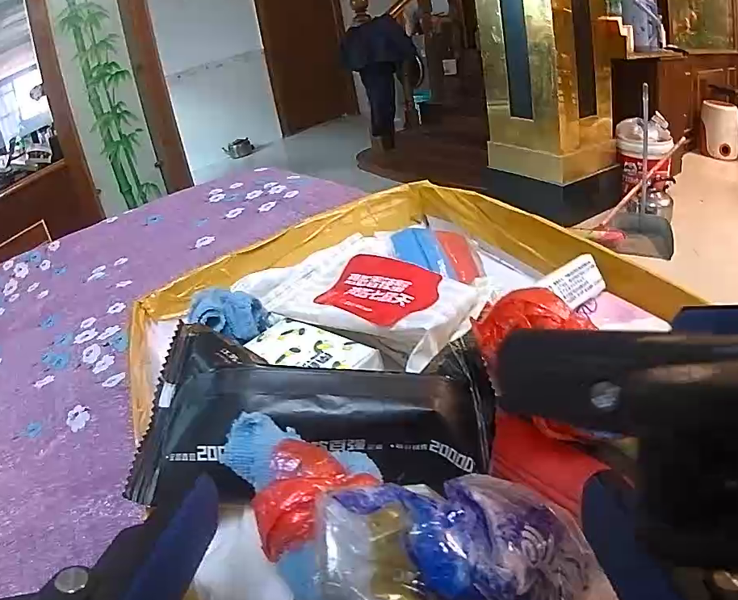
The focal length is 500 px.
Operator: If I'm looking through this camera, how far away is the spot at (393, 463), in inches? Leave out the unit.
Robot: 6.0
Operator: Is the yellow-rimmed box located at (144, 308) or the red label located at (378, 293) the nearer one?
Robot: red label
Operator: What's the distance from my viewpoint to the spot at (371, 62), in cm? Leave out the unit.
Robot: 284.0
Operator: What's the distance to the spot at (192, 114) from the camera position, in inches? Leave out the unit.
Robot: 163.5
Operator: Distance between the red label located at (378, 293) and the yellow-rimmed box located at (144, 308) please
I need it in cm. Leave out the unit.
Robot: 16.3
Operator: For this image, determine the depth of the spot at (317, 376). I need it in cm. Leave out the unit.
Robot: 16.0
